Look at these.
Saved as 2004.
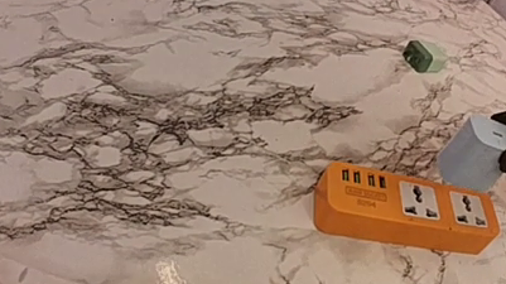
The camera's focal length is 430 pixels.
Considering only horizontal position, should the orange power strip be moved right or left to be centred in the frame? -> Left.
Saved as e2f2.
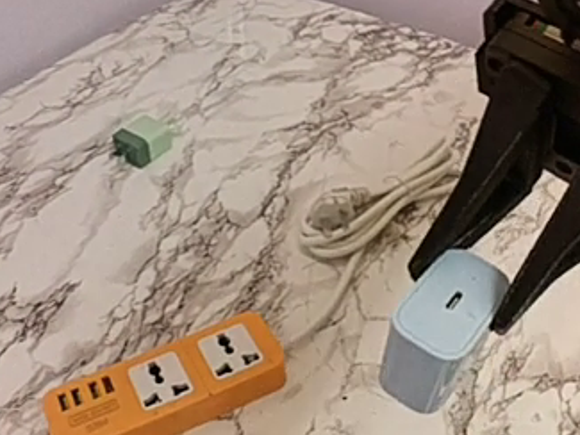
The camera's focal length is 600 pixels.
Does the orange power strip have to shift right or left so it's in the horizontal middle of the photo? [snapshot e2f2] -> Right.
